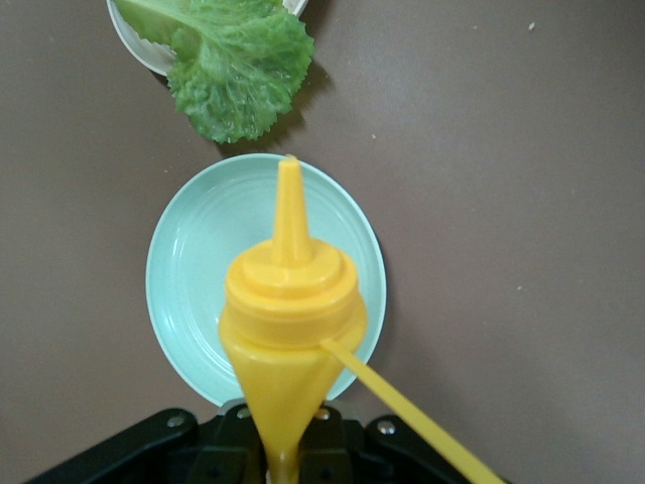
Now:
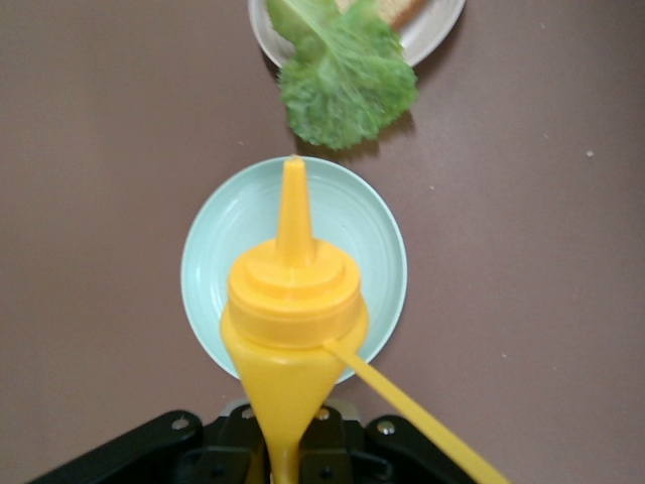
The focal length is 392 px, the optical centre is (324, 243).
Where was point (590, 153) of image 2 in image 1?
[531, 25]
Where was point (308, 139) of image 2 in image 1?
[224, 139]
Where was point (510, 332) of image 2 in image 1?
[516, 259]
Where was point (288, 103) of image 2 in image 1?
[186, 110]
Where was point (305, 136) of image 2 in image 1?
[219, 137]
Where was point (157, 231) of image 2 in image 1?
[121, 294]
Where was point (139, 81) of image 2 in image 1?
[47, 150]
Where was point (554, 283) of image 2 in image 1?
[545, 187]
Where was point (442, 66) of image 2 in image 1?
out of view
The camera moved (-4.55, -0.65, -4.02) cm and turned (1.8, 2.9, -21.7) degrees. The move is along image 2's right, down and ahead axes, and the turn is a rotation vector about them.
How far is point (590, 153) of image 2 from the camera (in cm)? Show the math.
Match in image 1: (531, 25)
Lens distortion: small
With the camera's turn undone = (531, 25) rotated by (-1.8, -2.9, 21.7) degrees = (564, 130)
Parallax in x = 564 - 590 = -26 px
Pixels from centre = 564 - 324 = 240 px
Depth = (focal length × move right - pixels from centre × move ahead) / parallax = (392 × (-4.55) - 240 × (-4.02)) / (-26) = (-1783.6 - (-964.8)) / (-26) = -818.8 / (-26) = 31.5 cm
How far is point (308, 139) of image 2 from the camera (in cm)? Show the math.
Match in image 1: (224, 139)
Lens distortion: small
With the camera's turn undone = (224, 139) rotated by (-1.8, -2.9, 21.7) degrees = (248, 117)
Parallax in x = 248 - 308 = -60 px
Pixels from centre = 248 - 324 = -76 px
Depth = (focal length × move right - pixels from centre × move ahead) / parallax = (392 × (-4.55) - (-76) × (-4.02)) / (-60) = (-1783.6 - 305.52) / (-60) = -2089.12 / (-60) = 34.8 cm
